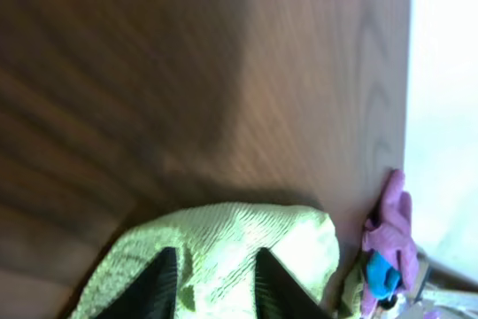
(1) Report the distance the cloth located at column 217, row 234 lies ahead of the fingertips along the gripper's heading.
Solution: 26 millimeters.
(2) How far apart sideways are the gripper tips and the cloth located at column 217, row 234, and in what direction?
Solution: Right: 3 millimeters.
